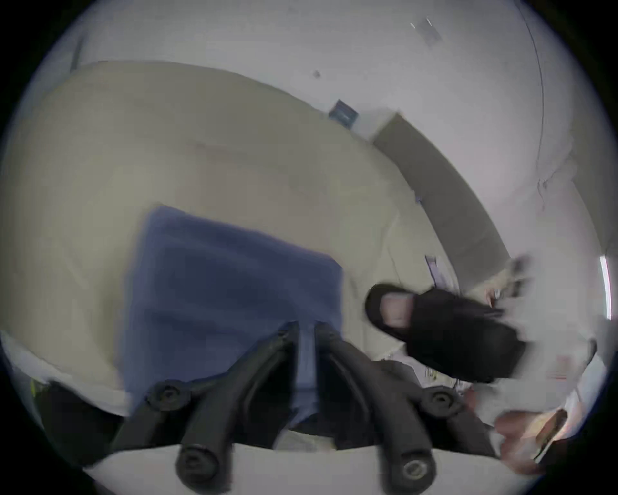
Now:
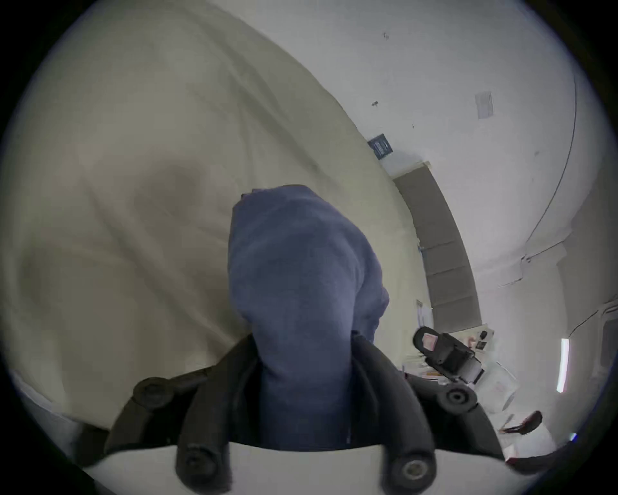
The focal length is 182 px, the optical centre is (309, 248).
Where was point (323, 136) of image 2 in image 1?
[226, 119]
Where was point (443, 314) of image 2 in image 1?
[464, 264]
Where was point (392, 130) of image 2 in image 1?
[346, 94]
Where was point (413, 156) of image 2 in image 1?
[380, 110]
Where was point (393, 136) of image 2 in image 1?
[352, 99]
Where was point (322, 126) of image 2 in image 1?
[229, 112]
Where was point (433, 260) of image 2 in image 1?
[436, 208]
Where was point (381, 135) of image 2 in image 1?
[339, 102]
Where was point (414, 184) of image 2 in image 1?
[392, 138]
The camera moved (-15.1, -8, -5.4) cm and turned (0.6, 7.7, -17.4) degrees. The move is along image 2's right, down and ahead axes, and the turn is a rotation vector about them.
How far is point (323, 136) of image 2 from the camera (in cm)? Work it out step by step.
In image 1: (226, 119)
Lens distortion: too large to triangulate
Depth ≈ 33.2 cm
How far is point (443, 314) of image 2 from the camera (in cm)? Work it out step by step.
In image 1: (464, 264)
Lens distortion: too large to triangulate
Depth ≈ 74.3 cm
